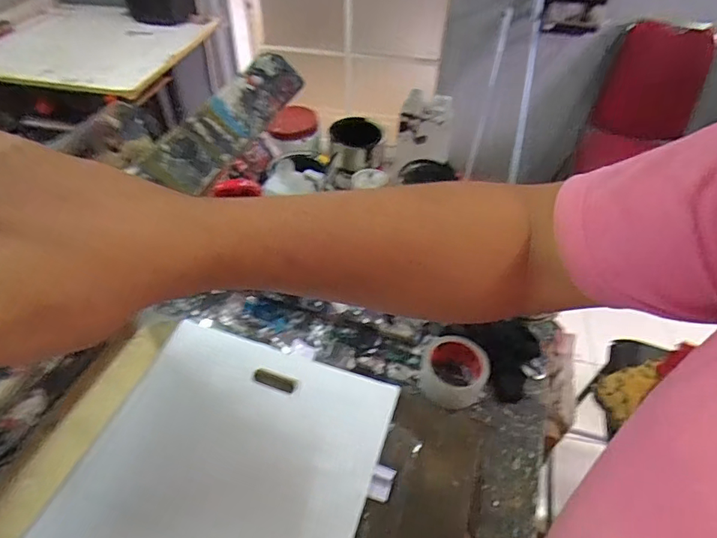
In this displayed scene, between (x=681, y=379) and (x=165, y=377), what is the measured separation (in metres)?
0.628

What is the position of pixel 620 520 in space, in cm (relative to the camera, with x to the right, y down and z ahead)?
(14.6, 14.0, 25.8)

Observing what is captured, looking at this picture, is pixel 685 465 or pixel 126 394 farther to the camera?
pixel 126 394

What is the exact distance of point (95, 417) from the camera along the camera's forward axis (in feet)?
2.098

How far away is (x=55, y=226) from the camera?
7.33 inches

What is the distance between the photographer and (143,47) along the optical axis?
1.788m

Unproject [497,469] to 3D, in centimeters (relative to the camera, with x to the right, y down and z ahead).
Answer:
(18.5, 26.9, 61.9)

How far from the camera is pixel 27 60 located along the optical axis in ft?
5.870

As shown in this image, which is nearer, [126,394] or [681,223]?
[681,223]

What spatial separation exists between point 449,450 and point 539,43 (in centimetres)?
181.8

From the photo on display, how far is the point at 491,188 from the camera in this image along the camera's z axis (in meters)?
0.315

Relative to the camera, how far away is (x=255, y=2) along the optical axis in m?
2.110

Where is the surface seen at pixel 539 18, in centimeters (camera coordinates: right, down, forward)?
(68.3, -94.2, 174.6)

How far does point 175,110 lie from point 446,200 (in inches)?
88.24

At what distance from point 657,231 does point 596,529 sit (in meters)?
0.180

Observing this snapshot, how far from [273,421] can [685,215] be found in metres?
0.568

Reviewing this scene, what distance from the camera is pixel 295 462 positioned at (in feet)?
2.082

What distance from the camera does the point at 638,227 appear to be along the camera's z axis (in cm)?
25.7

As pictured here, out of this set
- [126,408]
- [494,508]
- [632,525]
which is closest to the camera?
[632,525]

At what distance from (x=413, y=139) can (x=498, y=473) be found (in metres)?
0.574

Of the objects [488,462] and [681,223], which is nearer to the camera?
[681,223]

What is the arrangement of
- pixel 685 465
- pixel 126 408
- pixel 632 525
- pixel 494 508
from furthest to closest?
pixel 126 408 > pixel 494 508 > pixel 632 525 > pixel 685 465

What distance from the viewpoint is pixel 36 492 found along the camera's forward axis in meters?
0.579
